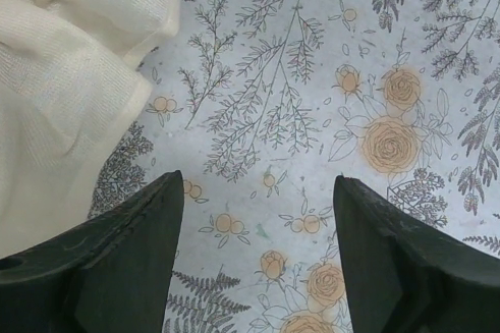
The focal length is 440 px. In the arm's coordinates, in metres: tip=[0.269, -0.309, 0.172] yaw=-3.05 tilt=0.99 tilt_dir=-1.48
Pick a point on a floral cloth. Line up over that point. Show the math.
Floral cloth: pixel (369, 61)
Spot straight below the gripper: (261, 187)
Gap right in the image ≈ 0.077 m
Gap up in the image ≈ 0.089 m
Image right, in the arm's axes = (cos(yaw), sin(yaw)) = (cos(-3.05), sin(-3.05)) = (-0.996, -0.091)
Image up, in the arm's axes = (-sin(yaw), cos(yaw)) = (0.091, -0.996)
Move = gap right × image right + gap up × image up = 0.077 × (-0.996, -0.091) + 0.089 × (0.091, -0.996) = (-0.069, -0.096) m
New position = tip + move = (0.269, -0.309) + (-0.069, -0.096) = (0.200, -0.405) m
Length of the move = √((-0.069)² + (-0.096)²) = 0.118 m
Lined up before the move (within 0.02 m)? 0.118 ≥ 0.02, so no
